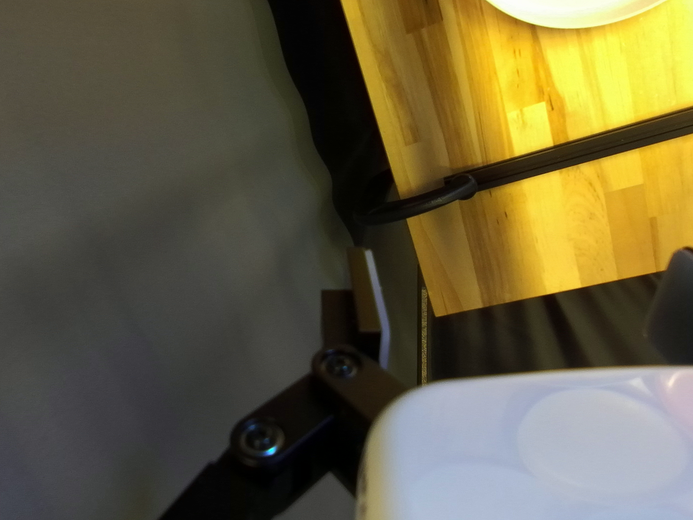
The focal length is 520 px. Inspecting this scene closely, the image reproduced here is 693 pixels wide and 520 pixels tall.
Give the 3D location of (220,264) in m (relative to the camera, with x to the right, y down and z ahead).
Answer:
(-0.099, 0.004, 0.394)

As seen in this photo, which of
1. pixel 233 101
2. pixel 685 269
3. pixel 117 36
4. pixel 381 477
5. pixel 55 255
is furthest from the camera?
pixel 233 101

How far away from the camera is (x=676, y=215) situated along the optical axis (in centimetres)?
52.5

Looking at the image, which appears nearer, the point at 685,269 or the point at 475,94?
the point at 685,269

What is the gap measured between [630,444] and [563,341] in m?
0.54

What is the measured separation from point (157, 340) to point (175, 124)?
0.549ft

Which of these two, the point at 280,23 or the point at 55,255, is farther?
the point at 280,23

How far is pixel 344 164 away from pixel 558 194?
0.714ft

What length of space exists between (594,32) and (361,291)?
0.46 m

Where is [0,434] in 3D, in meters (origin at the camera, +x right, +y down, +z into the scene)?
(-0.157, 0.079, 0.220)

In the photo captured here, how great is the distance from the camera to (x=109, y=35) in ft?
1.12

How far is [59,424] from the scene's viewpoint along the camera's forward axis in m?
0.25

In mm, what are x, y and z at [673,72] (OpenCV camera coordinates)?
(284, -163, 479)

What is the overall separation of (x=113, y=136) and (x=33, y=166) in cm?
6.6

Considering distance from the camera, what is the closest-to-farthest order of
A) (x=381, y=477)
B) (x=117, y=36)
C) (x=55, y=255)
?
1. (x=381, y=477)
2. (x=55, y=255)
3. (x=117, y=36)

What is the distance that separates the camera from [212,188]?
1.332 ft

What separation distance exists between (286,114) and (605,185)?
325 millimetres

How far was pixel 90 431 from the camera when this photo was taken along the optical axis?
260 mm

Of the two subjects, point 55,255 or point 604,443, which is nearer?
point 604,443

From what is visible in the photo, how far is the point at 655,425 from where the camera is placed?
74mm

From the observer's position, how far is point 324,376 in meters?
0.10

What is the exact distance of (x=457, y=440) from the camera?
7.1 cm

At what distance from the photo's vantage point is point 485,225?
21.79 inches
